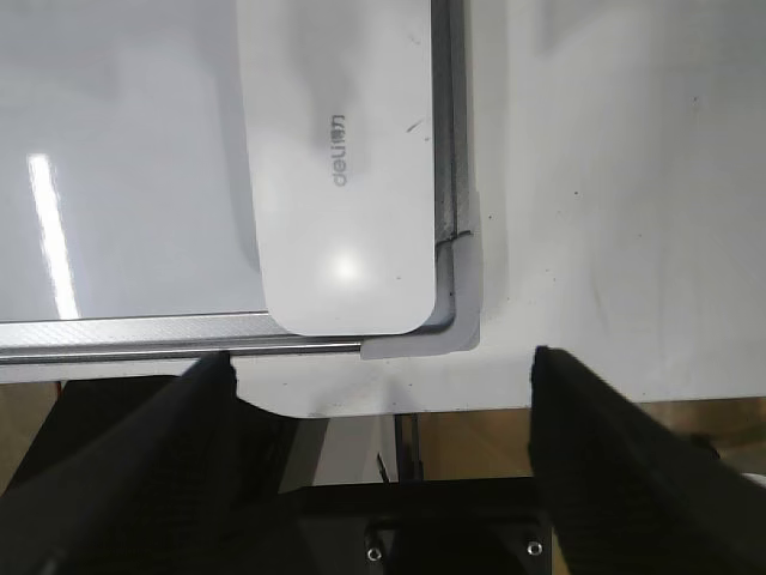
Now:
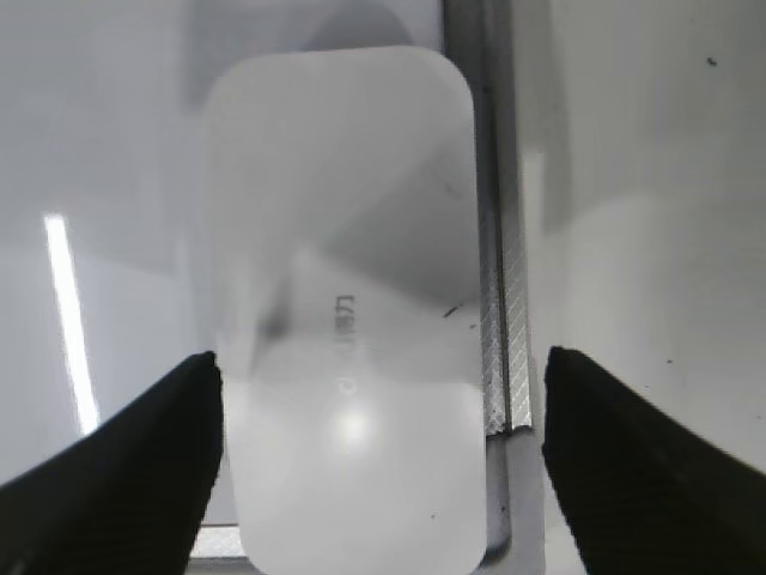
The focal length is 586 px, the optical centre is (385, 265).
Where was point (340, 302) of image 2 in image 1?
[334, 120]
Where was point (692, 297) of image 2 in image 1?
[592, 140]
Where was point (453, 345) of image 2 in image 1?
[412, 152]
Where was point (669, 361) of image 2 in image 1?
[576, 192]
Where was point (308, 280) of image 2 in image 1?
[311, 104]
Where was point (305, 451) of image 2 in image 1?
[309, 229]
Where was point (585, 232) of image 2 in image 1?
[516, 89]
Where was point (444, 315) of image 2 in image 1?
[407, 130]
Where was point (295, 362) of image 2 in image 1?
[301, 164]
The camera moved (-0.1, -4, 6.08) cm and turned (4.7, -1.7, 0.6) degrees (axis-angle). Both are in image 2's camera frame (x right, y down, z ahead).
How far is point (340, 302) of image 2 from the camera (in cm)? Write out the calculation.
Match in image 1: (334, 120)
Lens distortion: small
Without the rotation = (334, 120) rotated by (-4.7, 1.7, -0.6) degrees = (351, 171)
Parallax in y = 171 − 302 = -131 px
Pixels from centre = 171 − 265 = -94 px
Depth = (focal length × move down − pixels from centre × move ahead) / parallax = (586 × (-4) − (-94) × 6.08) / (-131) = (-2344 − (-571.52)) / (-131) = -1772.48 / (-131) = 13.5 cm
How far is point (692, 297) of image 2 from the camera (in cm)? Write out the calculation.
Match in image 1: (592, 140)
Lens distortion: small
Without the rotation = (592, 140) rotated by (-4.7, 1.7, -0.6) degrees = (608, 186)
Parallax in y = 186 − 297 = -111 px
Pixels from centre = 186 − 265 = -79 px
Depth = (focal length × move down − pixels from centre × move ahead) / parallax = (586 × (-4) − (-79) × 6.08) / (-111) = (-2344 − (-480.32)) / (-111) = -1863.68 / (-111) = 16.8 cm
